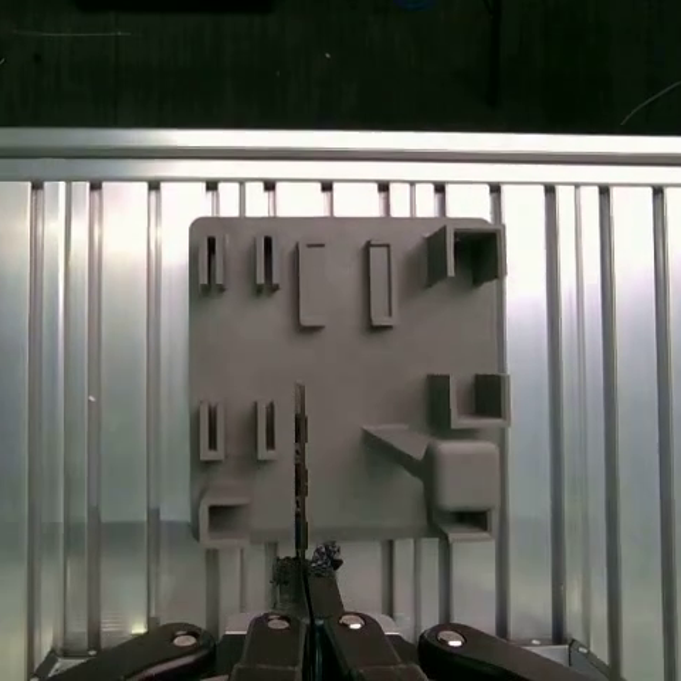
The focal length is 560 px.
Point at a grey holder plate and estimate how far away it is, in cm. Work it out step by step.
Pixel: (373, 311)
Opposite edges: (349, 219), (349, 538)
Size in the image = 538 - 219 = 319 px
True size ≈ 21.5 cm
Distance from the camera = focal length × true size / size in the image = 560 × 21.5 / 319 = 37.7 cm
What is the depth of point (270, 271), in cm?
36.3
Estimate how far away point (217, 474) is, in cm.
37.2
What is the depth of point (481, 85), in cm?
123.4
